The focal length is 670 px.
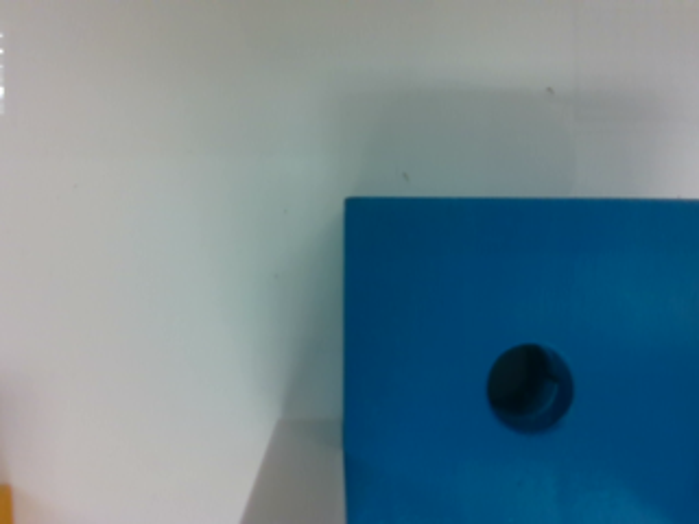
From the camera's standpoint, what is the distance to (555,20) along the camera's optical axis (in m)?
0.151

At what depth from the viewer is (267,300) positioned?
0.152 metres

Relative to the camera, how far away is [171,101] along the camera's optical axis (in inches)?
5.90

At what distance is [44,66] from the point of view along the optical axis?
14.9 centimetres

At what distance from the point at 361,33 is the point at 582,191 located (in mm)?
61

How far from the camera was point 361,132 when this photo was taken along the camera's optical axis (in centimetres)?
15.1

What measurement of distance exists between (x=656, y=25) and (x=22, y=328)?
0.157m

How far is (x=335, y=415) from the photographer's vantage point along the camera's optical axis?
153mm

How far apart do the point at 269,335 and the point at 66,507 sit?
6.0 centimetres

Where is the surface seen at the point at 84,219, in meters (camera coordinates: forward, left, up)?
(0.150, 0.059, 0.009)

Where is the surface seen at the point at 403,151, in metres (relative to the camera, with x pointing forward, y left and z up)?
(0.152, -0.012, 0.025)

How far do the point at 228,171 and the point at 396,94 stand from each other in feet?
0.136

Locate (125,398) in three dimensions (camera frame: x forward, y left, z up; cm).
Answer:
(15.2, 5.1, -3.1)

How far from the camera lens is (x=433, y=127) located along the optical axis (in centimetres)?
15.1

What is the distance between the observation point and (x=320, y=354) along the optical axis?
0.153 meters

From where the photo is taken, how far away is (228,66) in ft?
0.491

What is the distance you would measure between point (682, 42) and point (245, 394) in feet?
0.416

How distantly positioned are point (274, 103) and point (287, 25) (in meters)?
0.017
